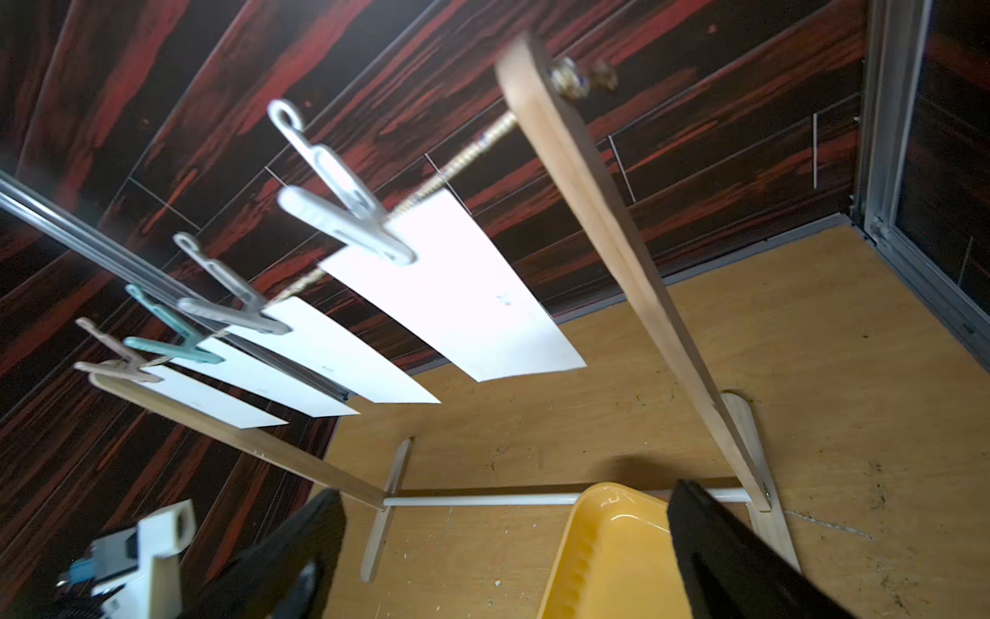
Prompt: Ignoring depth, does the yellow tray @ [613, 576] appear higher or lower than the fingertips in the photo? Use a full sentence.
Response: The yellow tray @ [613, 576] is lower in the photo.

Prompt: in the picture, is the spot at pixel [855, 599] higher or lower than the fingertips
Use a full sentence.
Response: The spot at pixel [855, 599] is lower in the picture.

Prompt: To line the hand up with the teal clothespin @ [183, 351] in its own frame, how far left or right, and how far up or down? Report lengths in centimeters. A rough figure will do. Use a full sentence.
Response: Aligning the claw with the teal clothespin @ [183, 351] in the gripper's own frame takes 26 centimeters to the left and 7 centimeters down.

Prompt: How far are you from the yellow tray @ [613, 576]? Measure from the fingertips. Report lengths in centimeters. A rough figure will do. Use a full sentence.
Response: The yellow tray @ [613, 576] lies roughly 40 centimeters from the fingertips.

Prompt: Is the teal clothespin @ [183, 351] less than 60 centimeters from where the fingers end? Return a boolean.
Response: true

